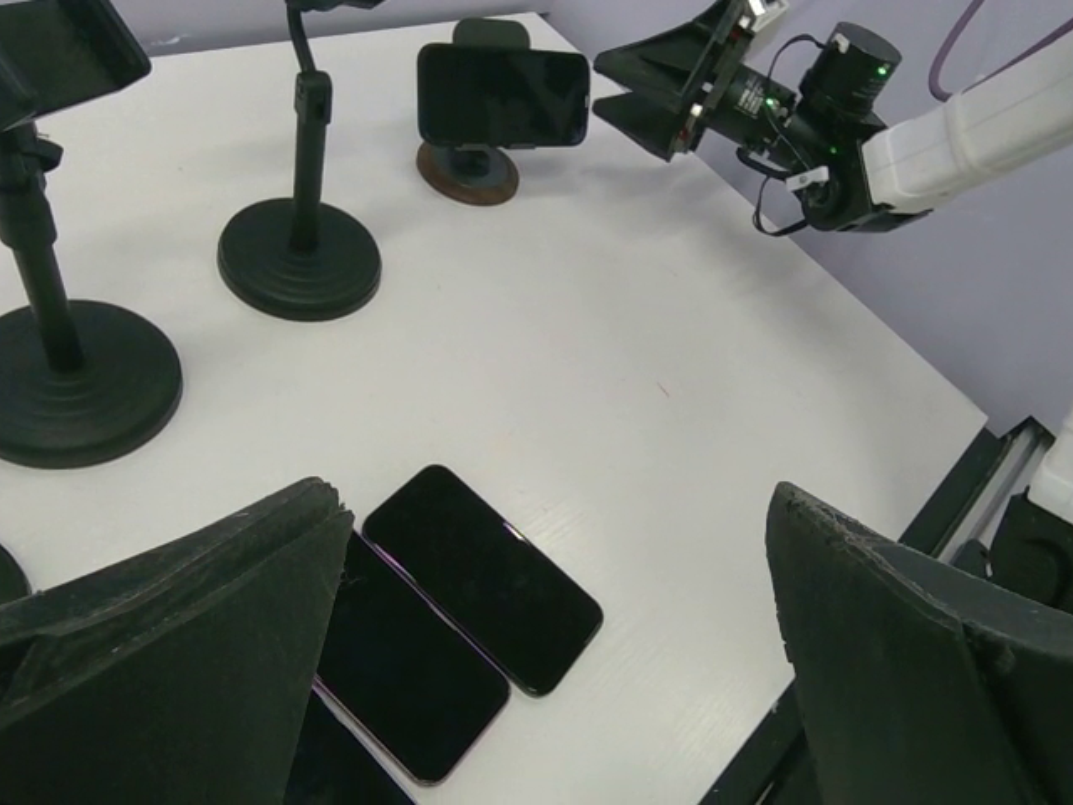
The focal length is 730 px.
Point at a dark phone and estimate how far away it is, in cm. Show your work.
Location: (414, 683)
Edge pixels: (346, 710), (438, 617)
Span in the image = sqrt((438 - 346)**2 + (710 - 617)**2) = 131 px
Real span ~ 6.6 cm
Distance from the camera = focal length * real span / span in the image = 730 * 6.6 / 131 = 36.8 cm
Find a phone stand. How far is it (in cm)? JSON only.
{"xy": [64, 378], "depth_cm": 40.2}
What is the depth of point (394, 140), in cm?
65.2
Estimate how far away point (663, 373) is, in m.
0.60
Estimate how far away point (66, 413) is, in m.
0.39
